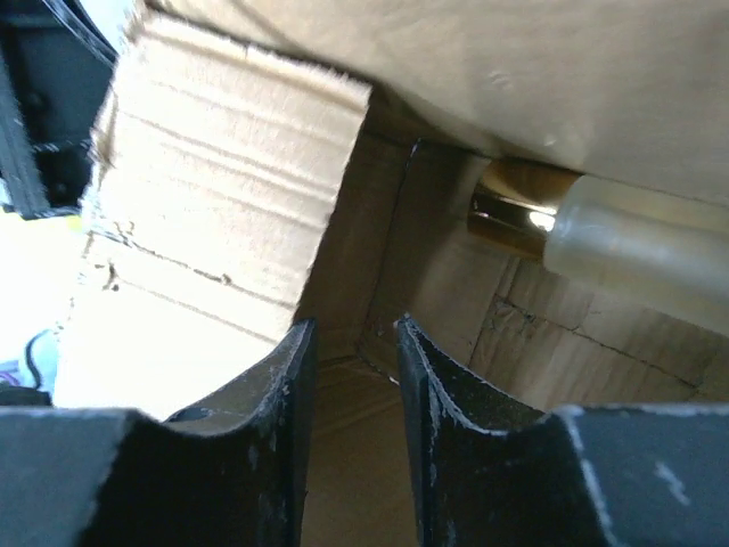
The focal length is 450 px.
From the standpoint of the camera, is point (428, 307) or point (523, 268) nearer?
point (523, 268)

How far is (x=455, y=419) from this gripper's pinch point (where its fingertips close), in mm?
80

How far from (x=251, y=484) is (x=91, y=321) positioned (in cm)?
11.6

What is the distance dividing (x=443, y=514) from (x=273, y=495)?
33 mm

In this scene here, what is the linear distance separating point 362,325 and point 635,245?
0.552 feet

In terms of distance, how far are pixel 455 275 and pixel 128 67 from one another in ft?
0.606

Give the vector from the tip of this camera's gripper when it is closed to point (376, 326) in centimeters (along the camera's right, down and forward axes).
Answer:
(1.1, 1.5, 13.7)

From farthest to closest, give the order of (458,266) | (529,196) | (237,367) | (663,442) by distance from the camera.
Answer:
(458,266) > (529,196) > (237,367) > (663,442)

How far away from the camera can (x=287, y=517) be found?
0.339 feet

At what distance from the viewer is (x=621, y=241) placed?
0.547ft

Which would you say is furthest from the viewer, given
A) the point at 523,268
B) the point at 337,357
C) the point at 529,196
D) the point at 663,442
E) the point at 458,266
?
the point at 337,357

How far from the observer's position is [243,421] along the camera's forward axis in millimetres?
71

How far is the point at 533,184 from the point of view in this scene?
186 millimetres

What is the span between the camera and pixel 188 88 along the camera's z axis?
0.448 ft

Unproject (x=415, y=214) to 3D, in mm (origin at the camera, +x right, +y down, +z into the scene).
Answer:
(31, -35, 267)

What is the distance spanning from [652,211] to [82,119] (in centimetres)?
28.9

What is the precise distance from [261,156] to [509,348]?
6.56 inches

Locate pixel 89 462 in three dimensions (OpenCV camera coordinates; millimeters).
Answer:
(-22, 15, 35)

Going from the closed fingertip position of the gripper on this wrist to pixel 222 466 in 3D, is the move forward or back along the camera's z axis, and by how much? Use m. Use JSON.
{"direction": "back", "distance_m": 0.092}

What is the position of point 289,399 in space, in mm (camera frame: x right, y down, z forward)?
(-17, 30, 107)

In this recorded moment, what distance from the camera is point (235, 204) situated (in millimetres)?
140

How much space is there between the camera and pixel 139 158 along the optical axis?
0.484ft

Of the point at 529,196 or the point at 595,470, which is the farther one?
the point at 529,196

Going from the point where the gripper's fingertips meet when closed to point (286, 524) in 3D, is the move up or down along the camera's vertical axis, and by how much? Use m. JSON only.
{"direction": "down", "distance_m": 0.039}

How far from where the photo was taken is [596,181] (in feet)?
0.572

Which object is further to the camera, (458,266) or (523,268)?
(458,266)

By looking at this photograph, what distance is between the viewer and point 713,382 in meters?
0.185
